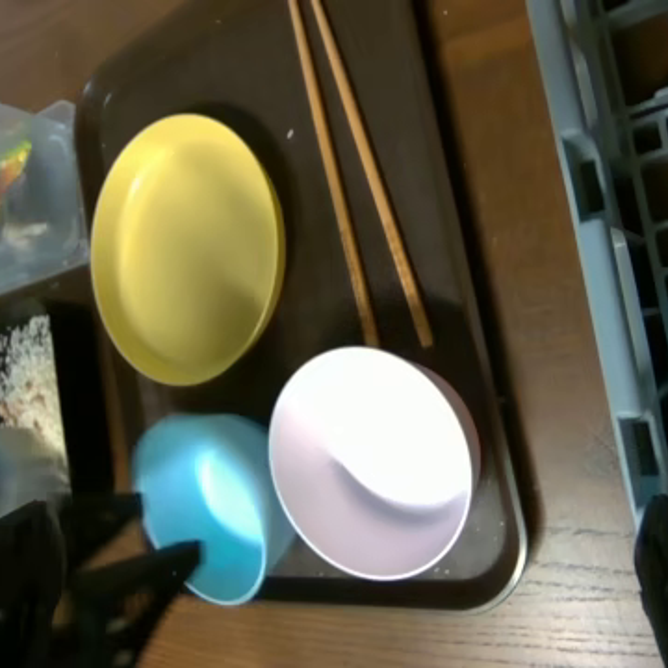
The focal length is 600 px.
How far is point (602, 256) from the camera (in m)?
0.195
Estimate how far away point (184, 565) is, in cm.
30.9
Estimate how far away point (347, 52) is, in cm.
35.4
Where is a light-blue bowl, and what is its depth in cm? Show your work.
Pixel: (201, 457)
Edges: (187, 415), (239, 602)
Size in pixels = √((239 − 187)² + (602 − 415)²) = 194 px
Real size ≈ 12.1 cm
Depth = focal length × real size / size in pixels = 600 × 12.1 / 194 = 37.4 cm
